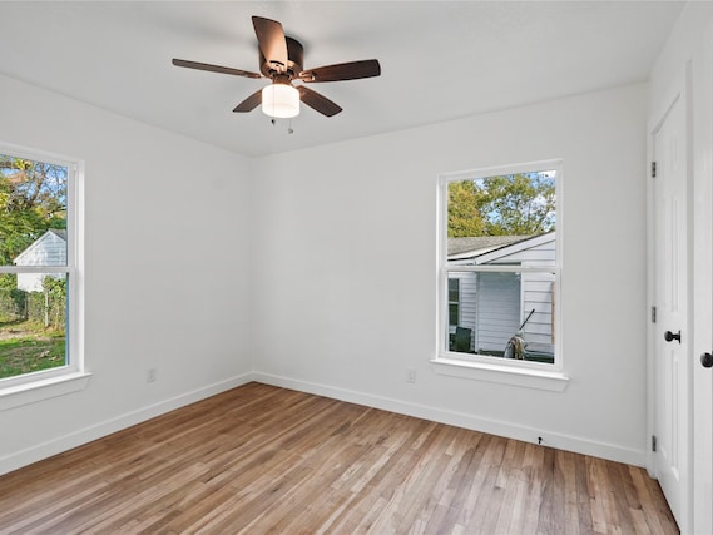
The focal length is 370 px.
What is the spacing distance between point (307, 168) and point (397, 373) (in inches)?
89.0

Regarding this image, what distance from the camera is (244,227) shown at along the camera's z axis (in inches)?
166

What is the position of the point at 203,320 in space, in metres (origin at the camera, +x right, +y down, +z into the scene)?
(-1.56, 0.53, 3.75)

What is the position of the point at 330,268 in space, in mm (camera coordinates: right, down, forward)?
(-276, 13, 3817)

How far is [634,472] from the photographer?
2476mm

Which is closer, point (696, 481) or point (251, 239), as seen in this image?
point (696, 481)

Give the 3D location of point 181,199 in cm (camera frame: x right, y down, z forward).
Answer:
(-167, -64, 351)

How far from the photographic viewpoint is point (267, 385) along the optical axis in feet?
13.6

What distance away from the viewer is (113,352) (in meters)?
2.98

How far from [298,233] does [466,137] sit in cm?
190

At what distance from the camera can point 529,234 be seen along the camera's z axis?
303 centimetres

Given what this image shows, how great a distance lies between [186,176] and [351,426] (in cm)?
277

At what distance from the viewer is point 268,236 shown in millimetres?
4184

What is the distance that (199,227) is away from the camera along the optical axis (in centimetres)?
370

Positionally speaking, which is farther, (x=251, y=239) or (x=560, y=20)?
(x=251, y=239)

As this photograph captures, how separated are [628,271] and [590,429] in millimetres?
1141

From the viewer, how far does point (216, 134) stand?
11.5ft

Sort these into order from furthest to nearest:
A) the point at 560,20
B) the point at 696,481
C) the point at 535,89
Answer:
the point at 535,89
the point at 560,20
the point at 696,481

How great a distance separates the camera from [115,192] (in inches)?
118

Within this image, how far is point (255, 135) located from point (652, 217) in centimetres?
319

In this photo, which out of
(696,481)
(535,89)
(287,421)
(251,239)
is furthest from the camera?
(251,239)

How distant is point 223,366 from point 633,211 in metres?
3.84

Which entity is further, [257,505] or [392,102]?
[392,102]
